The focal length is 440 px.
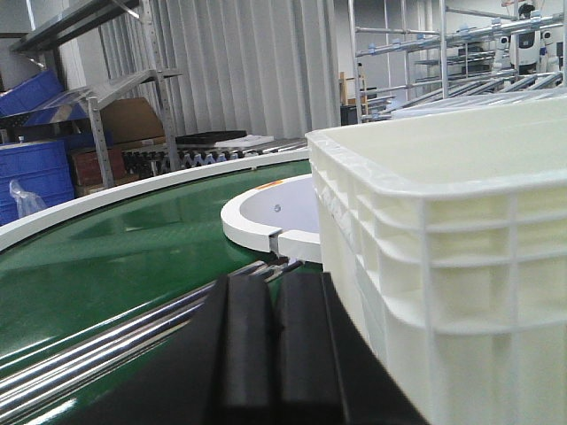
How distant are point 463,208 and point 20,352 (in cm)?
55.8

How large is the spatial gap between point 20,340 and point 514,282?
1.931 feet

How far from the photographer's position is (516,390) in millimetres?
192

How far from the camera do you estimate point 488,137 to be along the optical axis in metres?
0.41

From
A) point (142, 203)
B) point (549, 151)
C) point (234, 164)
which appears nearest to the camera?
point (549, 151)

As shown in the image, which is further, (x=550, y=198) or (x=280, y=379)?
(x=550, y=198)

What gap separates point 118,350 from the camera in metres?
0.52

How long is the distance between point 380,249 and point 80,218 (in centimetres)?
114.0

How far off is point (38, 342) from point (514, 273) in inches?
22.32

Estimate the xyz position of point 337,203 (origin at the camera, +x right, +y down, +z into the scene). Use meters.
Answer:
(0.047, 0.008, 0.319)

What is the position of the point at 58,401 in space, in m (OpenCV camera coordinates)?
(-0.215, 0.209, 0.441)

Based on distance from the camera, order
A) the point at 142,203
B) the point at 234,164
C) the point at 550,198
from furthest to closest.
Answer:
1. the point at 234,164
2. the point at 142,203
3. the point at 550,198

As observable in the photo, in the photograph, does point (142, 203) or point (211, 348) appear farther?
point (142, 203)

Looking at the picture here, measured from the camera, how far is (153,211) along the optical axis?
118.1cm

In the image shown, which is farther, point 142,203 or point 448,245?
point 142,203

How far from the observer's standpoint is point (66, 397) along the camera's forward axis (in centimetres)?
44.4

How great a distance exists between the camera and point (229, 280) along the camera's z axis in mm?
111

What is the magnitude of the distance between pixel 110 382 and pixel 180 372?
0.43 metres

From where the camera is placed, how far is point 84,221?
1151 mm

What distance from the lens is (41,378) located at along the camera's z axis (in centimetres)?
48.2

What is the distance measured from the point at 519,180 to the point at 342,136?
26.1cm

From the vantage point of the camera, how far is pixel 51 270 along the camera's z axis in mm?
809

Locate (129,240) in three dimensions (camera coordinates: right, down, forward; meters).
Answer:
(-0.309, 0.102, 0.942)
